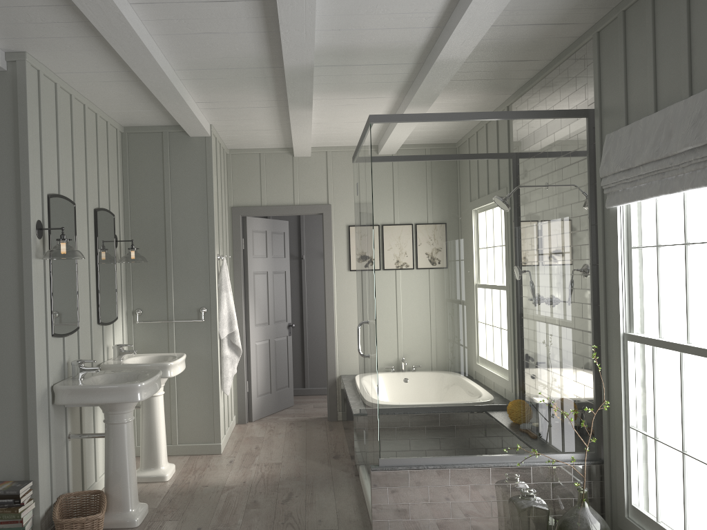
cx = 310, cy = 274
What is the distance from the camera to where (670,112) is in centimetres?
254

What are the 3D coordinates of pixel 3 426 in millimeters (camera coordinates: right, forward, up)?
(-1706, 3389, -842)

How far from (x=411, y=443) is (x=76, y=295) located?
2313mm

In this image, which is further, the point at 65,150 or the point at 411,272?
the point at 65,150

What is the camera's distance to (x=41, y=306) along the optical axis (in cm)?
350

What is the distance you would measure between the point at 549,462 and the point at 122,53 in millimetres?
3052

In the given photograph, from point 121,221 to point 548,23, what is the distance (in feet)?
11.3

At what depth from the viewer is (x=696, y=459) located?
2.50 meters

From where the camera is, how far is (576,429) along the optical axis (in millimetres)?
3317

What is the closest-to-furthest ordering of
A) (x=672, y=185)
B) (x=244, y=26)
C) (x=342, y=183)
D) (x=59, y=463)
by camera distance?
(x=672, y=185) < (x=244, y=26) < (x=59, y=463) < (x=342, y=183)

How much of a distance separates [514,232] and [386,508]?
64.6 inches

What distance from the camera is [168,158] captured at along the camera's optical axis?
16.8 ft

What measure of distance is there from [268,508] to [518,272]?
2164mm

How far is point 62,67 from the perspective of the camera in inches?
143

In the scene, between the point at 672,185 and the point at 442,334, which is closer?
the point at 672,185

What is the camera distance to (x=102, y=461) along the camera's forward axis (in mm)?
4438

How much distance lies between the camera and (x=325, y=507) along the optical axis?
3.93 metres

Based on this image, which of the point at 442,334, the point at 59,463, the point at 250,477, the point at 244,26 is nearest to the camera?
the point at 244,26

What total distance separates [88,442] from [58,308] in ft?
3.48

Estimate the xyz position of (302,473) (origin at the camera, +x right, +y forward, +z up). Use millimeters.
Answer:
(-62, 4600, -1502)

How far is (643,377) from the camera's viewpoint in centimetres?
289

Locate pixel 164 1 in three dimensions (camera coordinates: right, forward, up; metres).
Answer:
(-0.67, 2.80, 1.25)

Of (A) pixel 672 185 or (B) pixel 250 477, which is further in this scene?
(B) pixel 250 477
